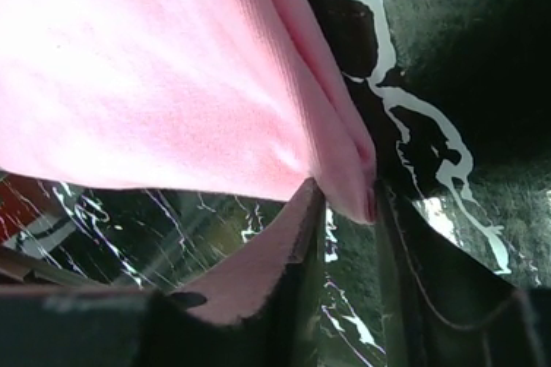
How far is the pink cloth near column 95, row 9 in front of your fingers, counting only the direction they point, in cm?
4.0 centimetres
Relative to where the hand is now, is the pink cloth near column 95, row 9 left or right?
left
